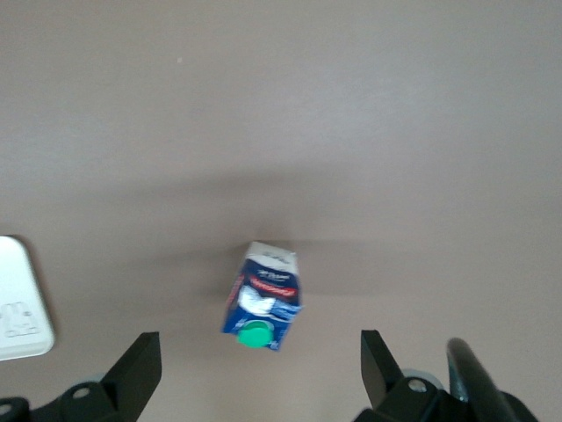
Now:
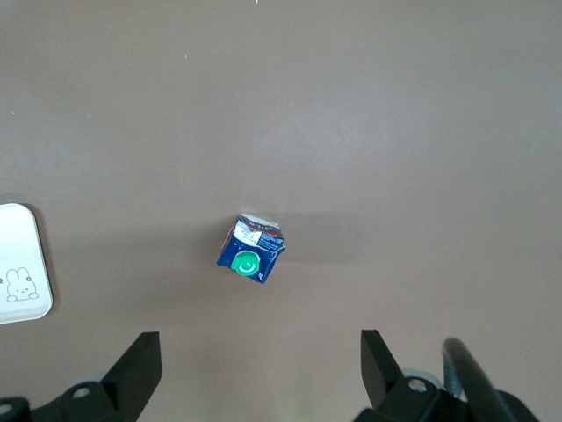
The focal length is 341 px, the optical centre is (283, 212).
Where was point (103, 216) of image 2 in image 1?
[99, 247]
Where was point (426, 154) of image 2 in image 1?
[471, 170]
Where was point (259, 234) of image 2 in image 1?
[270, 301]
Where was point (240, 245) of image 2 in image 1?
[248, 315]
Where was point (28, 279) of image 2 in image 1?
[27, 313]
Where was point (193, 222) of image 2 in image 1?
[199, 253]
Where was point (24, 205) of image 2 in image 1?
[12, 237]
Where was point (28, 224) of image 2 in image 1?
[19, 257]
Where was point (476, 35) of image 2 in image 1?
[545, 17]
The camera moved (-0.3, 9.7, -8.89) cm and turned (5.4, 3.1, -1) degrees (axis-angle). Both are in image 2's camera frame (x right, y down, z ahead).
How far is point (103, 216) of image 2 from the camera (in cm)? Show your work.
Match in image 1: (99, 247)
Lens distortion: small
Corrected for the turn = (99, 247) rotated by (-5.4, -3.1, 1) degrees = (71, 278)
Shift in y = 278 - 216 = 62 px
Pixels from centre = 278 - 212 = 66 px
Depth = (focal length × move down - pixels from centre × move ahead) / shift = (341 × 9.7 - 66 × (-8.89)) / 62 = (3307.7 - (-586.74)) / 62 = 3894.44 / 62 = 62.8 cm
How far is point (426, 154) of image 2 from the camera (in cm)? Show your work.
Match in image 1: (471, 170)
Lens distortion: small
Corrected for the turn = (471, 170) rotated by (-5.4, -3.1, 1) degrees = (447, 206)
Shift in y = 206 - 154 = 52 px
Pixels from centre = 206 - 212 = -6 px
Depth = (focal length × move down - pixels from centre × move ahead) / shift = (341 × 9.7 - (-6) × (-8.89)) / 52 = (3307.7 - 53.34) / 52 = 3254.36 / 52 = 62.6 cm
